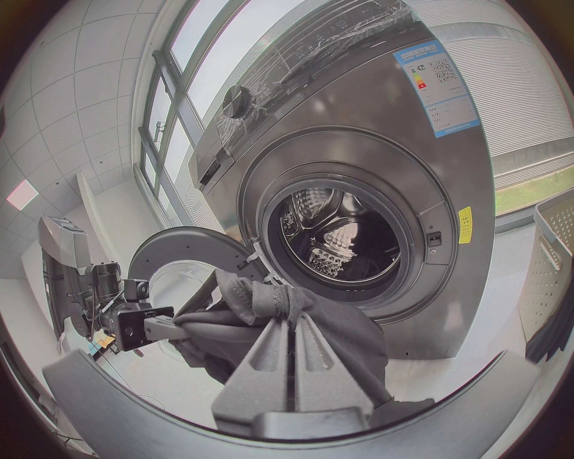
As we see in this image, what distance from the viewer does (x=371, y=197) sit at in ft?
0.66

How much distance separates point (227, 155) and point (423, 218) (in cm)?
36.1

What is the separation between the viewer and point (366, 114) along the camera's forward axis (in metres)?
0.15

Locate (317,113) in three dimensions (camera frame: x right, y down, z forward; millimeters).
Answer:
(40, -153, 174)

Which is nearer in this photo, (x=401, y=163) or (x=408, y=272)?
(x=401, y=163)

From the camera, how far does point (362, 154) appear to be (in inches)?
7.08

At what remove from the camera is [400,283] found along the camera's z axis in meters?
0.24

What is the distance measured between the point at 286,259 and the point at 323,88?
38.0 centimetres

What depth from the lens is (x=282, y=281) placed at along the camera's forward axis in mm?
434

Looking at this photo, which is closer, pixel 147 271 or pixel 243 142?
pixel 243 142

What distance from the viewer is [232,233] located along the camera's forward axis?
0.44 m

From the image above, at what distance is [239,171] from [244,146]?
5.8 cm

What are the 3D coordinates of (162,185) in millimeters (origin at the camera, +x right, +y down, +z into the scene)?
(-1994, -704, 2017)

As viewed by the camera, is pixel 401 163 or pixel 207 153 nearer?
pixel 401 163

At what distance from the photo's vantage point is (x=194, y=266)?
355 mm

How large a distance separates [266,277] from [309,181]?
0.950ft

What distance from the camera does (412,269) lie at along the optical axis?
213mm

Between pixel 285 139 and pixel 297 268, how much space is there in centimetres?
33.2

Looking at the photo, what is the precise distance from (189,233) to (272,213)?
8.46 inches

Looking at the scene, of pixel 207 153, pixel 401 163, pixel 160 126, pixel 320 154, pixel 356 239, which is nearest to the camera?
pixel 401 163

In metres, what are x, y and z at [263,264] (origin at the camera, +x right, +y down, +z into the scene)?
(-0.067, 0.099, 0.427)

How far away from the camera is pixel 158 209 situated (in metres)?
2.66

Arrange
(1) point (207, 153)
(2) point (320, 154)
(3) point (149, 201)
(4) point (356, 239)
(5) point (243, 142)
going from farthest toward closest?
(3) point (149, 201) → (4) point (356, 239) → (1) point (207, 153) → (5) point (243, 142) → (2) point (320, 154)
